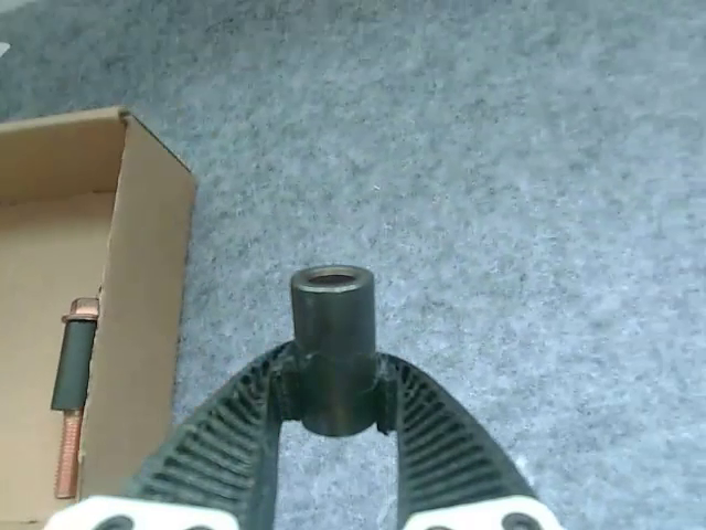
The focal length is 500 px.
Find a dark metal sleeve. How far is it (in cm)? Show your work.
Position in the image: (332, 297)
Endpoints: (330, 267), (342, 435)
Size in the image = sqrt((342 - 330)^2 + (435 - 267)^2) = 168 px
Actual size: about 3.6 cm
Distance = focal length * actual size / size in the image = 500 * 3.6 / 168 = 10.7 cm
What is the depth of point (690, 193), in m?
0.184
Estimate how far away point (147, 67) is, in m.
0.262
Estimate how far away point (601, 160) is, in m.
0.195
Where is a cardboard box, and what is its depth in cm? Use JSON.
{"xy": [96, 198], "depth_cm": 23.7}
